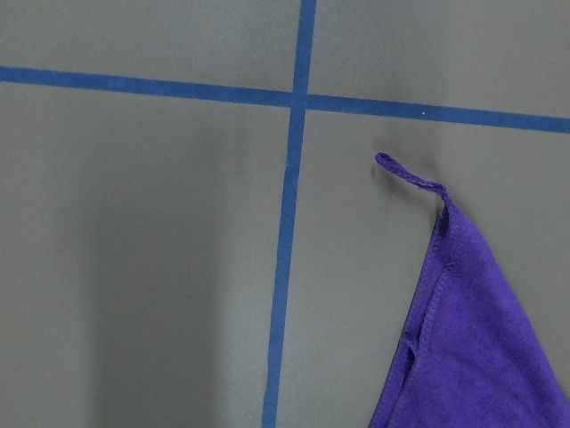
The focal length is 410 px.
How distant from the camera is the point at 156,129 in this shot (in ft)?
0.898

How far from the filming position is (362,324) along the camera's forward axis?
28.8 centimetres

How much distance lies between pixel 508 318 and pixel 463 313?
0.028 metres

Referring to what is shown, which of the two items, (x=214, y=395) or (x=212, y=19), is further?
(x=214, y=395)

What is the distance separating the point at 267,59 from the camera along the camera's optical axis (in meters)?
0.271

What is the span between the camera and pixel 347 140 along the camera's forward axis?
27.6 centimetres

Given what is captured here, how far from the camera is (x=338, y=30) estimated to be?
0.886 ft

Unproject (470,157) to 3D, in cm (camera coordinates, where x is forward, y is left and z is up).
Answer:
(27.9, -12.5, 3.7)

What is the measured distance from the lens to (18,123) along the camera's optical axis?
0.892 feet

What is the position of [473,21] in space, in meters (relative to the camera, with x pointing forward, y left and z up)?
(0.271, -0.124, 0.126)

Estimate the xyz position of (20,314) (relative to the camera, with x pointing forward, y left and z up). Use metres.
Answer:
(0.282, 0.183, -0.070)

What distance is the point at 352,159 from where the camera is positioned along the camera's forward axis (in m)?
0.277

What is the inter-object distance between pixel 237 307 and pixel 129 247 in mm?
84

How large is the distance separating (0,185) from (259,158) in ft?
0.573

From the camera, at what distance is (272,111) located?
0.898ft

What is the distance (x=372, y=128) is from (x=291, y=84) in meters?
0.062

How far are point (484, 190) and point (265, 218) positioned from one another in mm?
150

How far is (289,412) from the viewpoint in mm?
291

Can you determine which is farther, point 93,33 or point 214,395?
point 214,395

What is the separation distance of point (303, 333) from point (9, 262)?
20.7cm
